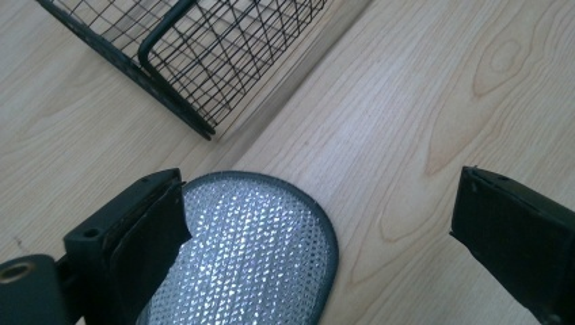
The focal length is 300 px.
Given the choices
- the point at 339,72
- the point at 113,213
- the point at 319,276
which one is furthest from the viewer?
the point at 339,72

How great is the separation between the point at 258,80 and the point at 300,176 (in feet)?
0.236

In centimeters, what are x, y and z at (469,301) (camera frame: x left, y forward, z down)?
(-8.7, 13.9, 6.6)

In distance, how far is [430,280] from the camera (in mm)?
144

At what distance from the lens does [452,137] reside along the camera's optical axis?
164mm

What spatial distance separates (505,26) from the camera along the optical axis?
179 millimetres

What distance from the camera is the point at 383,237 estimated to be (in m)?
0.154

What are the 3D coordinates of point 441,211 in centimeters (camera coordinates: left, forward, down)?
(-8.0, 15.3, 2.6)

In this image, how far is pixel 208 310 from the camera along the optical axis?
0.477ft

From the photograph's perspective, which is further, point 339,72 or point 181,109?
point 339,72

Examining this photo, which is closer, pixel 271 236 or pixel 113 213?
pixel 113 213

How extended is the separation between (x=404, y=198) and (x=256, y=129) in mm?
95

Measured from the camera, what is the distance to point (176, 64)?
0.684ft

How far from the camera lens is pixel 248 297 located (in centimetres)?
14.5

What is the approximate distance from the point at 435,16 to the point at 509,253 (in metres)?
0.169

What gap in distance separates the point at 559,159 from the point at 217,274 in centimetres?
18.6

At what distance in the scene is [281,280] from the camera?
5.71 inches

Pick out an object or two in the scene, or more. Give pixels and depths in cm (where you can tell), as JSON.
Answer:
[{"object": "tabletop", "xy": [419, 102], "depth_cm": 17.3}, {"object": "black wire basket", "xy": [204, 46]}]
